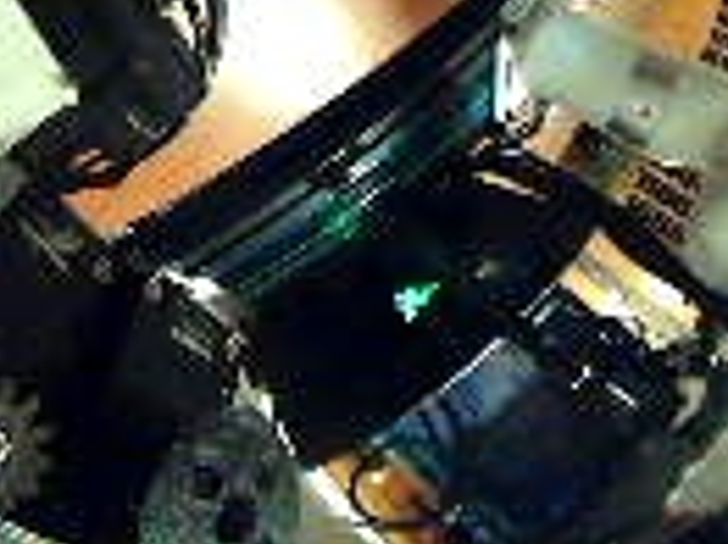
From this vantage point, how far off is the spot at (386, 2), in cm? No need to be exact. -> 17cm
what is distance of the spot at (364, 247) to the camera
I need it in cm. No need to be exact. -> 49cm
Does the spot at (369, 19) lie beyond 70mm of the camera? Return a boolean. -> True
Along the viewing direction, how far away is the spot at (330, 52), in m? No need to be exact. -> 0.17m
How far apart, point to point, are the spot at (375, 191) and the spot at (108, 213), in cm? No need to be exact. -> 28cm
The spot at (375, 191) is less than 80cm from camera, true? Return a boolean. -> True
